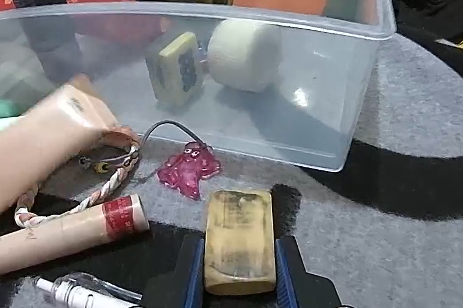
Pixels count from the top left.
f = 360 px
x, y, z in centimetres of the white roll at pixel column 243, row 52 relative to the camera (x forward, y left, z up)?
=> (12.3, -0.3, 3.8)
